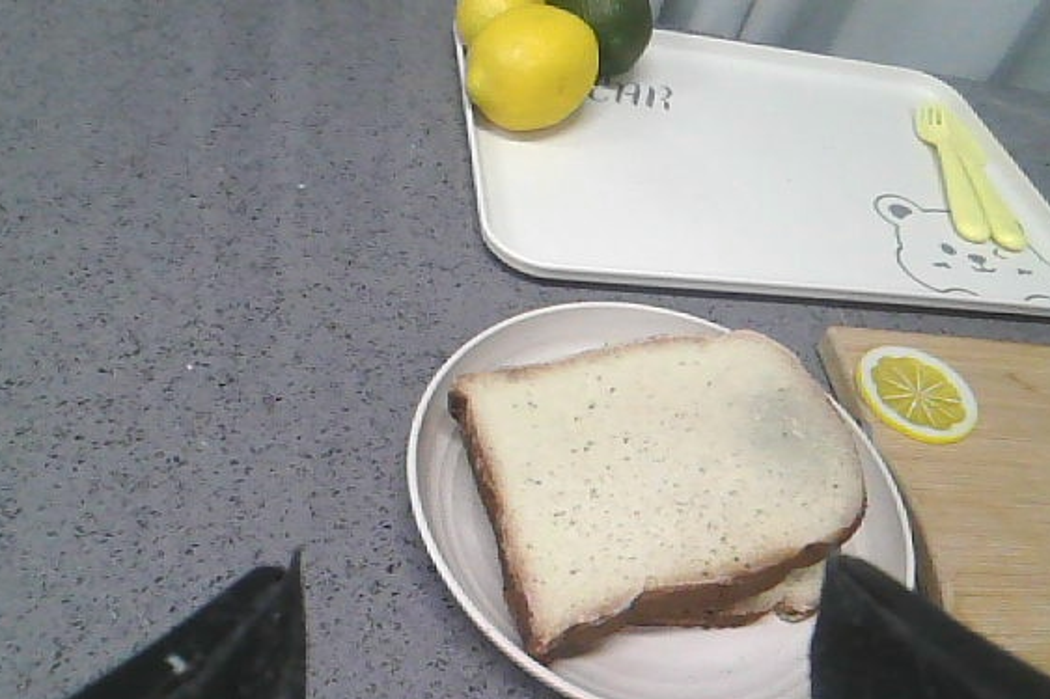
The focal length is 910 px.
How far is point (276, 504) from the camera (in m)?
0.34
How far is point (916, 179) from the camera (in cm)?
60.2
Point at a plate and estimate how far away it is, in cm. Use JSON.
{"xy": [668, 679], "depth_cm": 32.1}
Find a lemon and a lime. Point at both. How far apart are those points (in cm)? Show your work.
Lemon: at (912, 390), depth ≈ 43.2 cm
Lime: at (618, 45), depth ≈ 56.1 cm
Gap in the image plane ≈ 24.9 cm
Depth gap = 56.1 - 43.2 = 12.9 cm
Total distance = √(gap in the image plane² + depth gap²) = √(24.9² + 12.9²) = 28.0 cm
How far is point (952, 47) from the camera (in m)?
0.75
